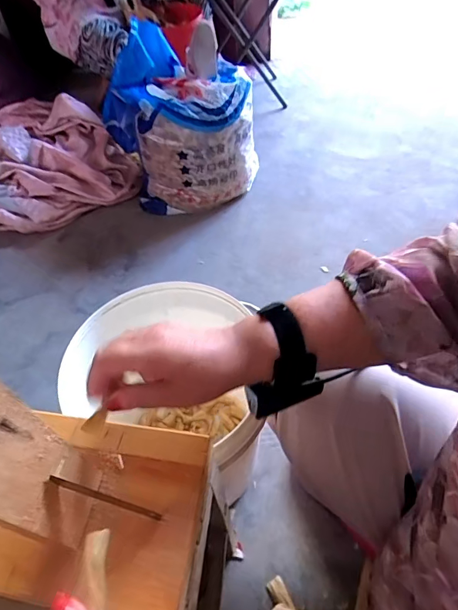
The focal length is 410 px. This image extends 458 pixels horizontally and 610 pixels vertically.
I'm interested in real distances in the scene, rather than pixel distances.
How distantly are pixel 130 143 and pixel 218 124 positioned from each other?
440mm

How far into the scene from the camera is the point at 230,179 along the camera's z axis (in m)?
1.236

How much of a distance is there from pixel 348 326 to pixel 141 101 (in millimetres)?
1006

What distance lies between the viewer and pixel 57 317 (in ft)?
3.630

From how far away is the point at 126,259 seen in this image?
1222 millimetres

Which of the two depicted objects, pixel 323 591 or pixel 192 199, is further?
pixel 192 199

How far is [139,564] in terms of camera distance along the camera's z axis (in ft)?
1.028

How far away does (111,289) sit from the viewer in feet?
3.720

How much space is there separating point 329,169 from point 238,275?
61.4 centimetres

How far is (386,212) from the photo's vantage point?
4.172ft

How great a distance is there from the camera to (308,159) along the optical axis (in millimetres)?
1498

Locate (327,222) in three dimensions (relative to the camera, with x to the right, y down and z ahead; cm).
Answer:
(30.4, -25.7, 124.8)

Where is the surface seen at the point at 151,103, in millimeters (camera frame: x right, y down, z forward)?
(-210, -546, 1088)

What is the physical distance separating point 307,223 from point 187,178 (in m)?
0.392

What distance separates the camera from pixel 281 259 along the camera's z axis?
1175mm

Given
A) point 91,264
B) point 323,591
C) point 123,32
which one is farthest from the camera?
point 123,32

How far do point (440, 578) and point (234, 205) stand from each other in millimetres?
1173

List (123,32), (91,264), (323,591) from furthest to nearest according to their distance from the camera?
1. (123,32)
2. (91,264)
3. (323,591)

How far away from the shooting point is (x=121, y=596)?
300 mm

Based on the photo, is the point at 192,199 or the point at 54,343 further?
the point at 192,199

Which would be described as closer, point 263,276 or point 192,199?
point 263,276

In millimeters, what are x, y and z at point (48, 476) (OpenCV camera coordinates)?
(-119, 113, 274)

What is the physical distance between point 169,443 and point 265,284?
80.1cm
